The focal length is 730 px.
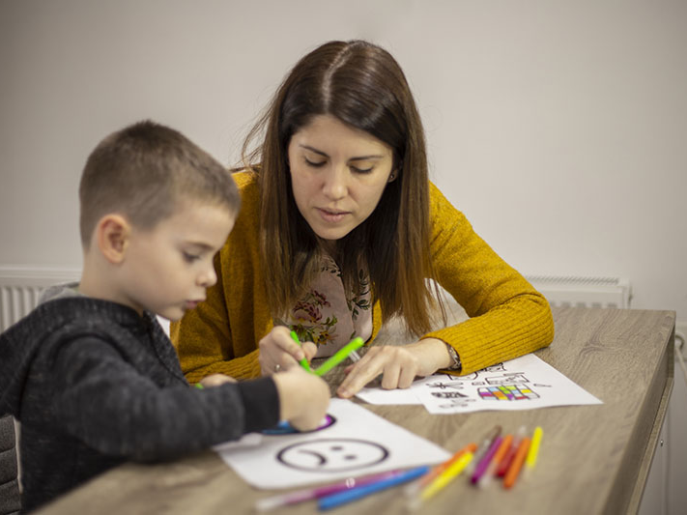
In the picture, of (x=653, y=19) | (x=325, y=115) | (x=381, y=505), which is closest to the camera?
(x=381, y=505)

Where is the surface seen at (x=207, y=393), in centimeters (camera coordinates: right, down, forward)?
(-13, 13, 68)

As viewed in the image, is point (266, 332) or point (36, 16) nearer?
point (266, 332)

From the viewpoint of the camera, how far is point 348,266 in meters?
1.31

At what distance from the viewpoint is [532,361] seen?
115cm

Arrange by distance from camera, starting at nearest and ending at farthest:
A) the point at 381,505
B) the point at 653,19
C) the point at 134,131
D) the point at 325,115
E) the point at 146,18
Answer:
1. the point at 381,505
2. the point at 134,131
3. the point at 325,115
4. the point at 653,19
5. the point at 146,18

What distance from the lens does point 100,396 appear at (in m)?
0.63

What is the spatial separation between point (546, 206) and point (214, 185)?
155cm

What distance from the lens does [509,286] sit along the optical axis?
4.39 feet

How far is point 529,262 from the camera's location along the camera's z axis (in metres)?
2.21

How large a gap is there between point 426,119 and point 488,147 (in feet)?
0.69

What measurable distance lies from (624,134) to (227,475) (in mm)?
1747

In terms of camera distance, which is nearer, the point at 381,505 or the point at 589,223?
the point at 381,505

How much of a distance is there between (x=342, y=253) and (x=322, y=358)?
0.63 ft

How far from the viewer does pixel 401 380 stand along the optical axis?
990 millimetres

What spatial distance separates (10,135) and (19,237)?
38 centimetres

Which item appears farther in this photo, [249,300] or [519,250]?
[519,250]

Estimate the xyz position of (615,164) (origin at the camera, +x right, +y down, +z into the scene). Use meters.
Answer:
(0.77, -0.26, 2.08)

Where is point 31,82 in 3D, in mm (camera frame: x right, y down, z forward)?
(-1138, -637, 2665)

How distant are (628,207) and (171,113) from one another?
1.51m

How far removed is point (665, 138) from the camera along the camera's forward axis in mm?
2033

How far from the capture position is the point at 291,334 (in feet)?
3.23

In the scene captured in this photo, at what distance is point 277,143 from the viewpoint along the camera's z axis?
1.17 meters
